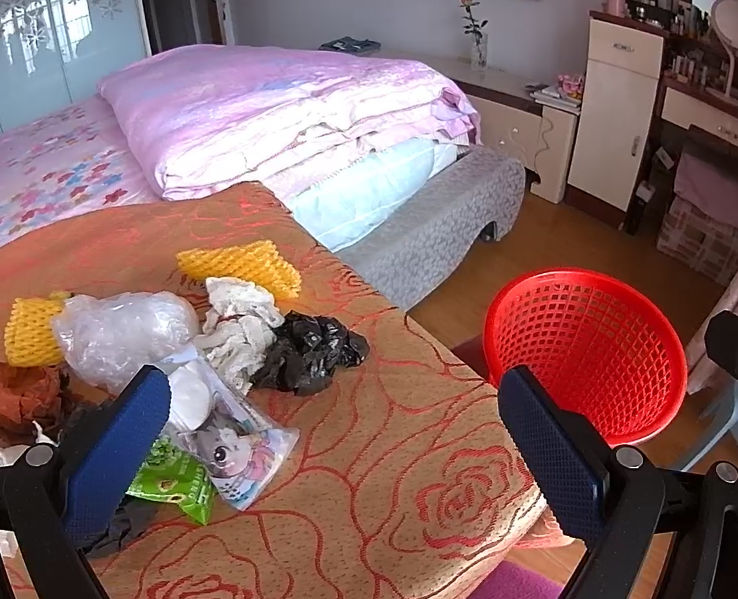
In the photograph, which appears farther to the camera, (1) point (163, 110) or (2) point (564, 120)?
(2) point (564, 120)

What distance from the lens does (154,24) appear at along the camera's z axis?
267.5cm

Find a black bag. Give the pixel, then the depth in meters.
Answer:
(310, 351), 0.225 meters

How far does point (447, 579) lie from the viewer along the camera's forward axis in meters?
0.162

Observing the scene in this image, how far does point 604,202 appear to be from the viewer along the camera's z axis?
138.3cm

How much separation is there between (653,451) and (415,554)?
889mm

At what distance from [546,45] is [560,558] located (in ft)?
6.316

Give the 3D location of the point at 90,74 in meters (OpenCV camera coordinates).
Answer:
(-2.290, -1.830, 2.429)

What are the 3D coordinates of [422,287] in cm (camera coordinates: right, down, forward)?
(14.3, -3.2, 109.3)

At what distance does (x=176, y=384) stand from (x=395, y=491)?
0.121m

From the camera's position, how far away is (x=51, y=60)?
2128 millimetres

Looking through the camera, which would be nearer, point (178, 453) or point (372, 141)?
point (178, 453)

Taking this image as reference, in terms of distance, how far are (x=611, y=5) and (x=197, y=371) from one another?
156.1cm

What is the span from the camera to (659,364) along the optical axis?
0.329 m

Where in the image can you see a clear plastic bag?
(120, 335)

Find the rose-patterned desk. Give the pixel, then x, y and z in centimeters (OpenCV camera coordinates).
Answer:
(366, 481), at (0.0, 9.6, 20.3)

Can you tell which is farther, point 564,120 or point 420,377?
point 564,120

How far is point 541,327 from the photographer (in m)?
0.429

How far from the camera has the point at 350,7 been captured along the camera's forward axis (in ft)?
7.291

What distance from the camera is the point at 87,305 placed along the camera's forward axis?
0.199 metres
